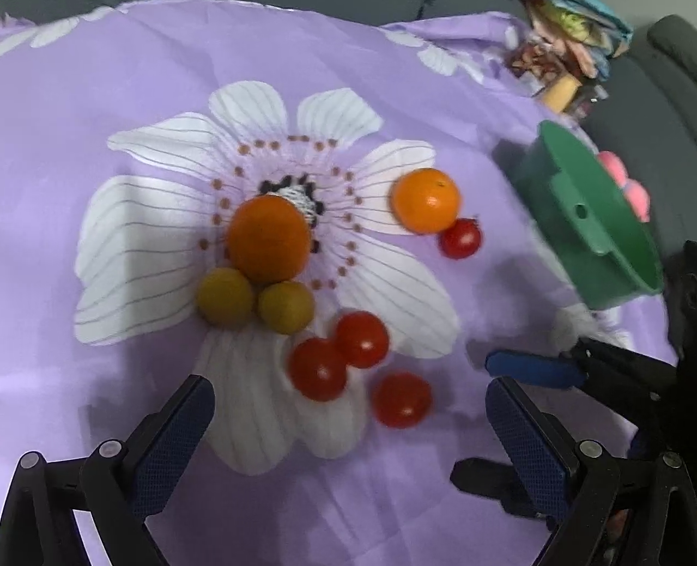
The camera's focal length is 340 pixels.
1. What's the camera depth reading for the large orange at [269, 238] (millimetres)?
145 millimeters
